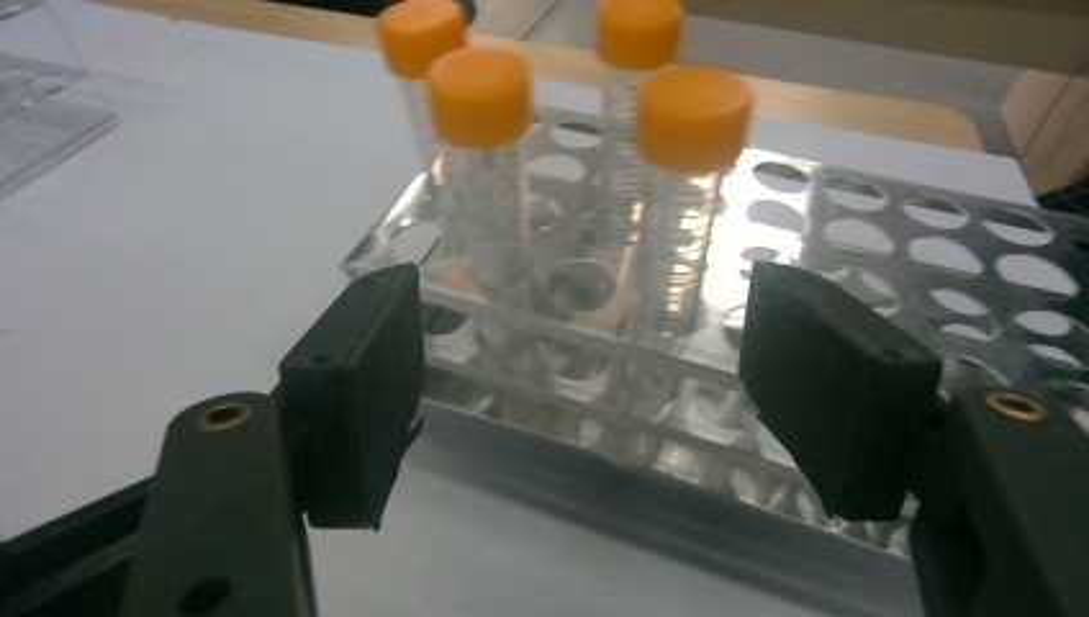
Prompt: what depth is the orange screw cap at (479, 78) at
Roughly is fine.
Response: Approximately 105 millimetres.

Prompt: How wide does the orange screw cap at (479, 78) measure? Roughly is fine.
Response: Approximately 19 millimetres.

